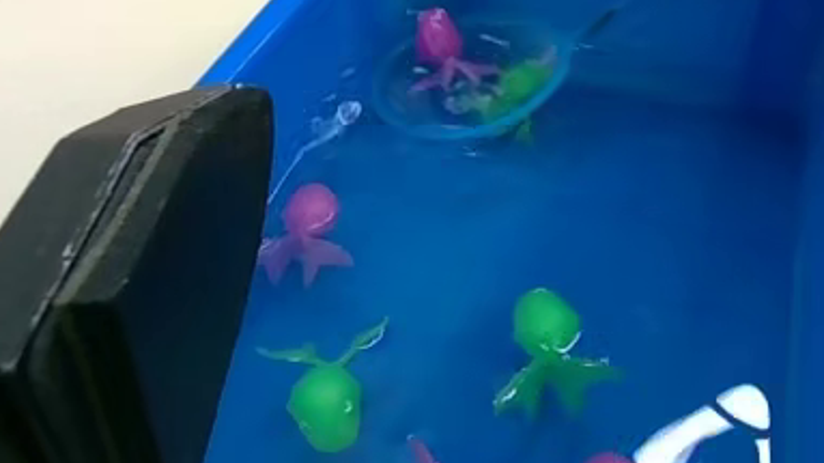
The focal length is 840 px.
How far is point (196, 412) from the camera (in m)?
0.072
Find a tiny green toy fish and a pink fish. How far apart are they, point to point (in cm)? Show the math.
Tiny green toy fish: pixel (545, 321), depth ≈ 24.5 cm
Pink fish: pixel (310, 212), depth ≈ 27.7 cm
Gap in the image plane ≈ 8.1 cm
Depth gap = 27.7 - 24.5 = 3.2 cm
Total distance = √(gap in the image plane² + depth gap²) = √(8.1² + 3.2²) = 8.7 cm
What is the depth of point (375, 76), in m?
0.336
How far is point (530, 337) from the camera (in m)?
0.245
